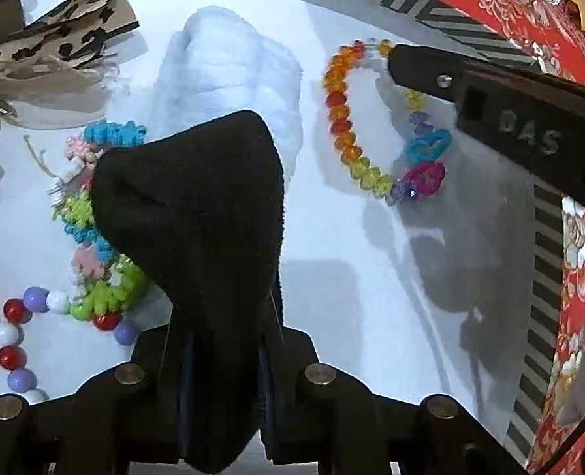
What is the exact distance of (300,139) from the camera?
5.60 inches

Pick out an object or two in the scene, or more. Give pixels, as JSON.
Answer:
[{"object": "black fuzzy band", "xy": [200, 201]}, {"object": "colourful bead necklace", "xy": [88, 234]}, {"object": "white fluffy band", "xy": [232, 83]}]

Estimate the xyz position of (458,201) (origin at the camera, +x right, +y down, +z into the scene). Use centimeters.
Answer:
(8.5, -1.7, 19.3)

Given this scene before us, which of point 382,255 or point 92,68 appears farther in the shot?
point 382,255

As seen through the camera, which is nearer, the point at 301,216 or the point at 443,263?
the point at 301,216

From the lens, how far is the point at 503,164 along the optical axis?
20.9cm

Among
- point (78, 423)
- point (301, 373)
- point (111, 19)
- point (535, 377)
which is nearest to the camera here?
point (78, 423)

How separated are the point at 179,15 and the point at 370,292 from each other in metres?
0.150

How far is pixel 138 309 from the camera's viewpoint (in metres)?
0.137

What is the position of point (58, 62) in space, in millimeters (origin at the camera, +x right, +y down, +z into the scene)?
(-87, -66, 123)

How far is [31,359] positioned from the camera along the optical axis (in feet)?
0.399

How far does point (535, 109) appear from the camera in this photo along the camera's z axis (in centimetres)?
7.3

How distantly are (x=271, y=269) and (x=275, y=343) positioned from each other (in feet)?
0.069

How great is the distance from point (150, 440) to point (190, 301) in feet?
0.121

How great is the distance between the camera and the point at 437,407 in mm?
74

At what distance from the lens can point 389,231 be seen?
0.578 feet

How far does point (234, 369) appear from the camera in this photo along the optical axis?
3.81 inches

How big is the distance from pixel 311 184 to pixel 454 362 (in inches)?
4.40
